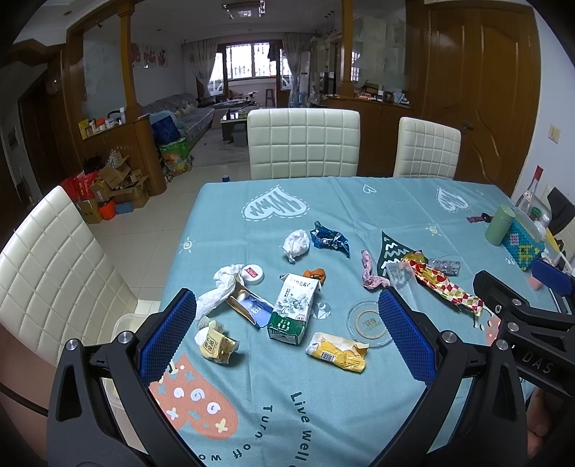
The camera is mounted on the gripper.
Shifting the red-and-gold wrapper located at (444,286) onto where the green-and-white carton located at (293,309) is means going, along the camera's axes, 0.302 m to the left, 0.003 m down and 0.044 m back.
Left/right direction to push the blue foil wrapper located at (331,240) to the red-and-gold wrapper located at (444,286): right.
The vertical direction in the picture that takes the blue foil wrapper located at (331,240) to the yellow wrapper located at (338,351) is down.
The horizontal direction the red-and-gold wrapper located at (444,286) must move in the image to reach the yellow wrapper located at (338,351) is left.
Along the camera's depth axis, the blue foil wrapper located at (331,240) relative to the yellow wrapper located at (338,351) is farther.
